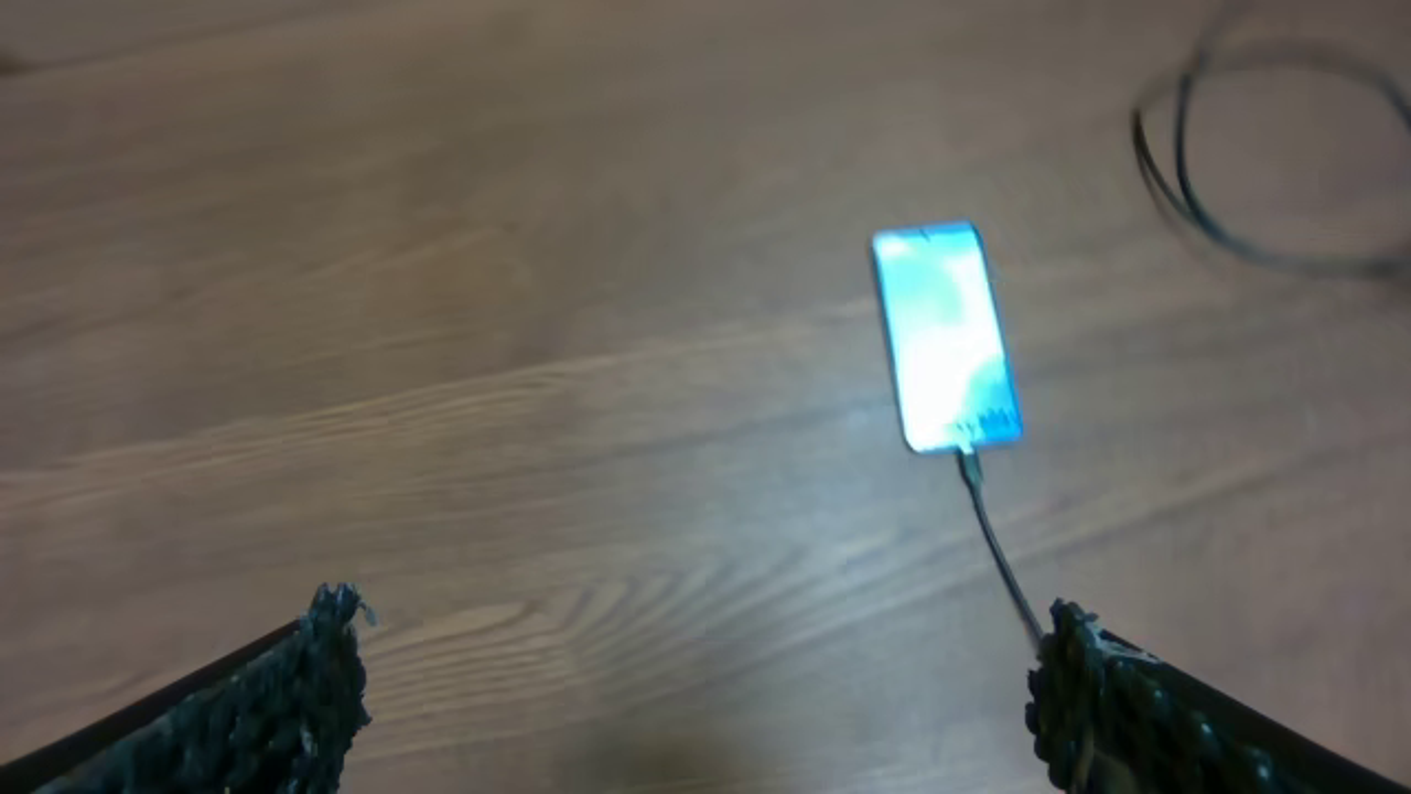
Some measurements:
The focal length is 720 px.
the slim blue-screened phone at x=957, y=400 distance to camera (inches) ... 19.0
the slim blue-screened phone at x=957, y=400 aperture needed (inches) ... 3.0
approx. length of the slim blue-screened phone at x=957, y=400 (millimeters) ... 163
